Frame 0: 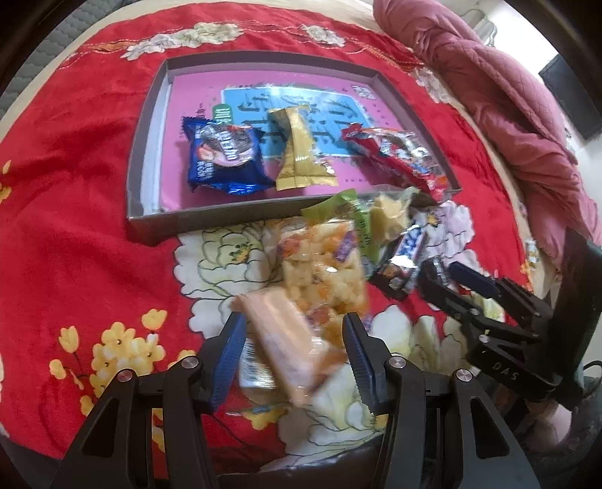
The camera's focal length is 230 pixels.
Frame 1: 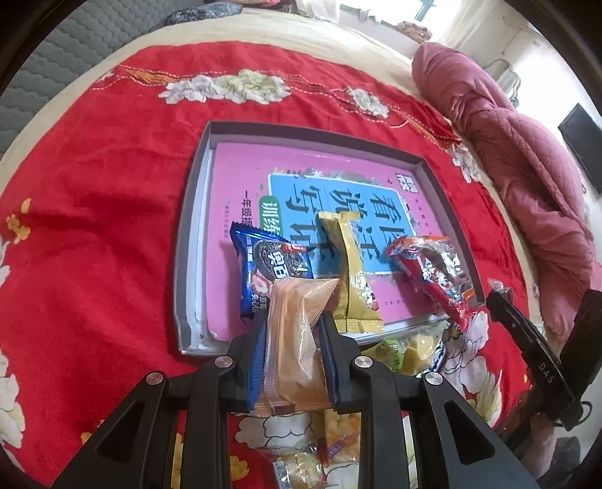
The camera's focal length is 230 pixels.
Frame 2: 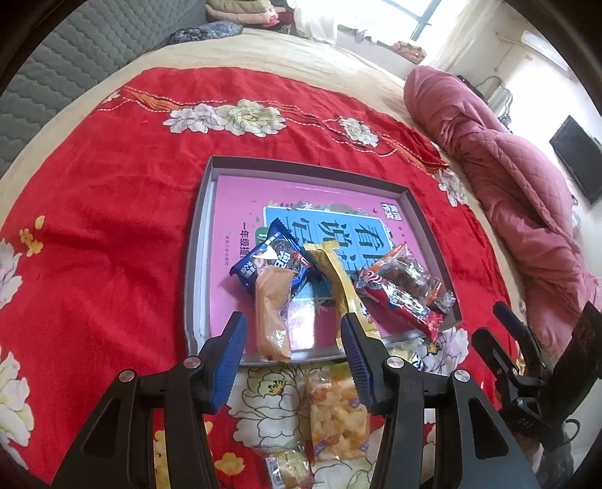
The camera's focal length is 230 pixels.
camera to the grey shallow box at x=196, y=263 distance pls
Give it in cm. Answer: about 19.3 cm
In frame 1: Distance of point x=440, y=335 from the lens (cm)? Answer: about 15.5 cm
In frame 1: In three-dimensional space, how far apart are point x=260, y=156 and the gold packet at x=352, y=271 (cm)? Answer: about 16.1 cm
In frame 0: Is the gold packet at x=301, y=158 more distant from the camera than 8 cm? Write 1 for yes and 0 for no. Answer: 1
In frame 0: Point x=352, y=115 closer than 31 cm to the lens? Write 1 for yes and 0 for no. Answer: 1
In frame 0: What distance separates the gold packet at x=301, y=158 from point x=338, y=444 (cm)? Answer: about 20.5 cm
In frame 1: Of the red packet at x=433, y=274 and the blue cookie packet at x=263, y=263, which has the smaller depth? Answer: the blue cookie packet
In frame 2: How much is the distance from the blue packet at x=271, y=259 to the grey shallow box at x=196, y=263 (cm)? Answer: about 6.8 cm
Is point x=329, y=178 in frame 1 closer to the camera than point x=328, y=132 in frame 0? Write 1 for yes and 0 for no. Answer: 0
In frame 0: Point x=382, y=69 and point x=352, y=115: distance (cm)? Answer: about 20.8 cm
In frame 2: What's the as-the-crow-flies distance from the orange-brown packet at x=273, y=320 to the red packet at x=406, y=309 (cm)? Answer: about 13.8 cm
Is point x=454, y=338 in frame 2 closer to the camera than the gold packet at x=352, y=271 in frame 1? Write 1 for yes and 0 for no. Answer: 0
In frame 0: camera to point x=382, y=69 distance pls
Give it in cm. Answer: about 29.7 cm
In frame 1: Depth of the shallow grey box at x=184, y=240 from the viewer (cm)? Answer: about 15.4 cm
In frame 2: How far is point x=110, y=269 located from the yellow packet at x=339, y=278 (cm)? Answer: about 22.3 cm
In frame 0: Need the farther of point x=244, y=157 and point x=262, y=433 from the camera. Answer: point x=244, y=157
